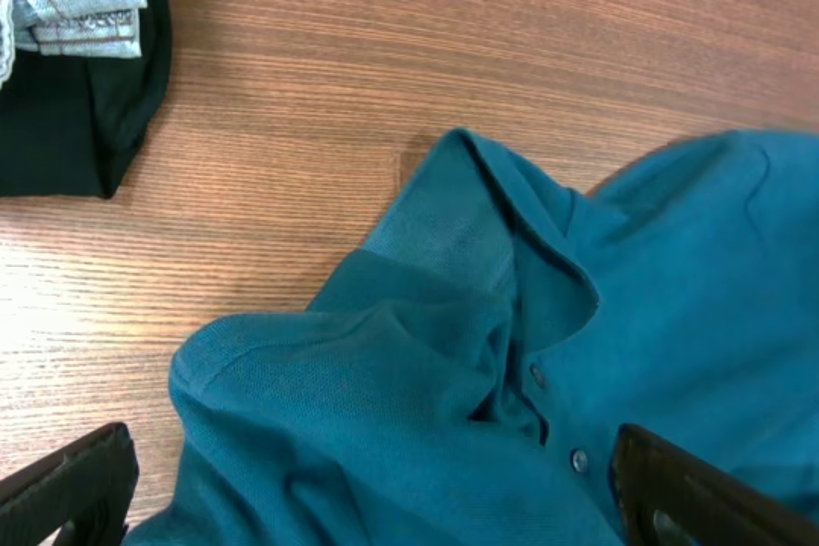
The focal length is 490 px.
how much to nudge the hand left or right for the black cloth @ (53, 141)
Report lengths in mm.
Left by 120 millimetres
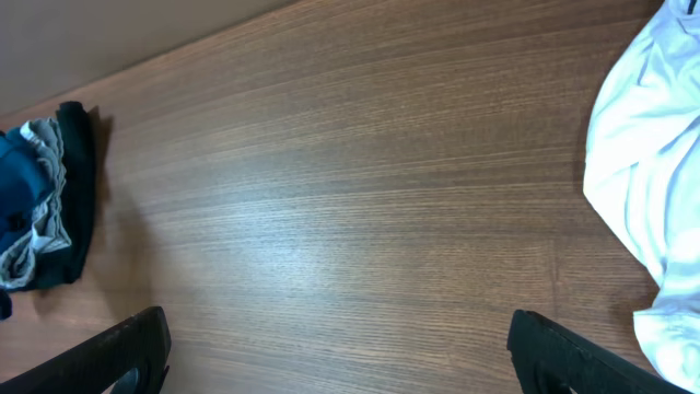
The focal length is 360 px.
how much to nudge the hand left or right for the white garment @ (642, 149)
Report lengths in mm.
Right by 202 millimetres
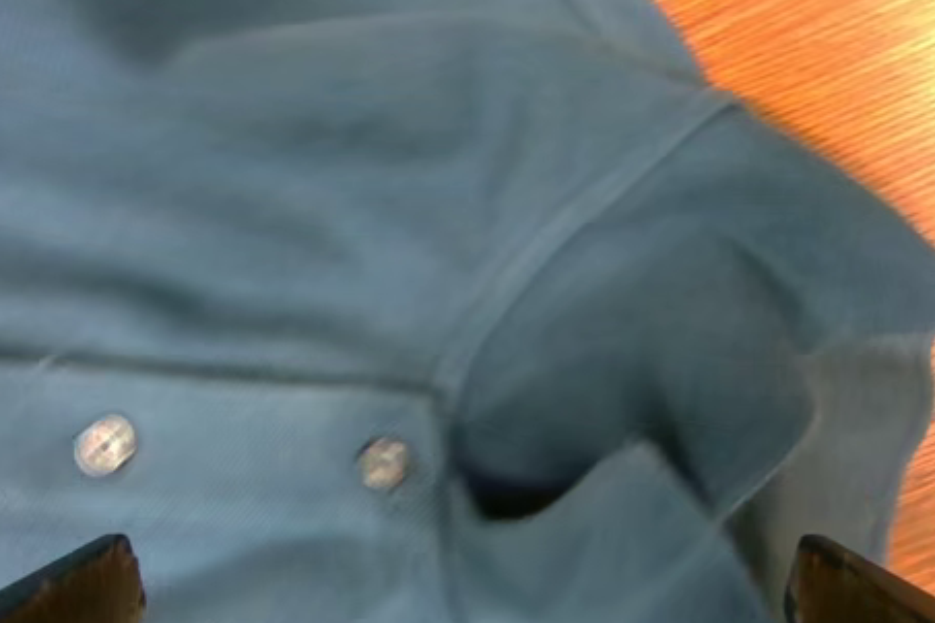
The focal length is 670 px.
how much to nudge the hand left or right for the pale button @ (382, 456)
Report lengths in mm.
Left by 25 millimetres
